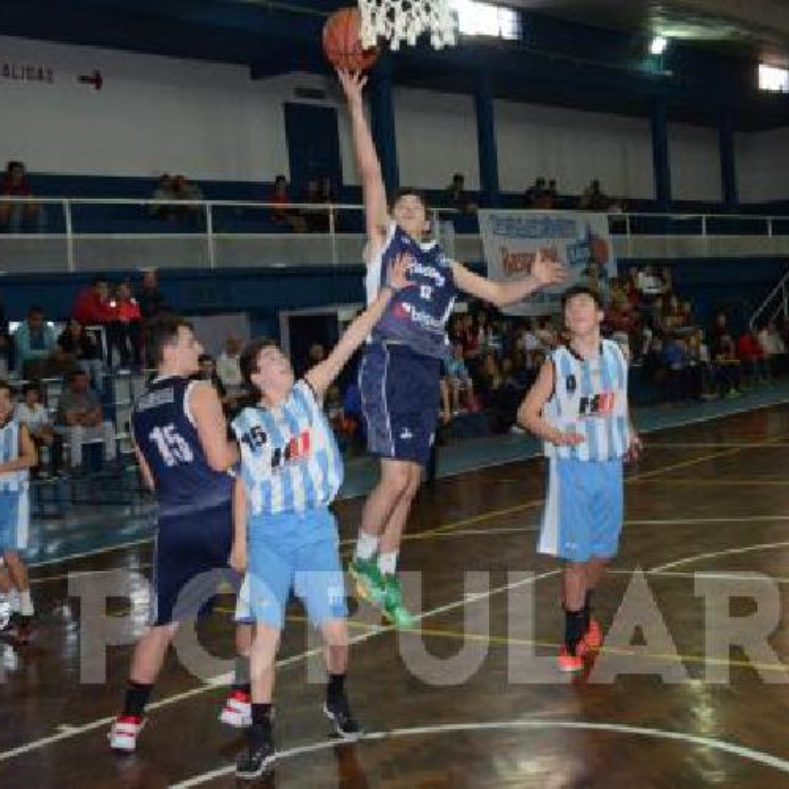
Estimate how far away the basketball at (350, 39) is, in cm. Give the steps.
Opposite edges: (350, 6), (351, 72)
Actual span ≈ 31.8 cm
Span in the image = sqrt((351 - 350)^2 + (72 - 6)^2) = 66 px
Focal length ≈ 1330 px
Depth = focal length * actual span / span in the image = 1330 * 31.8 / 66 = 640.8 cm
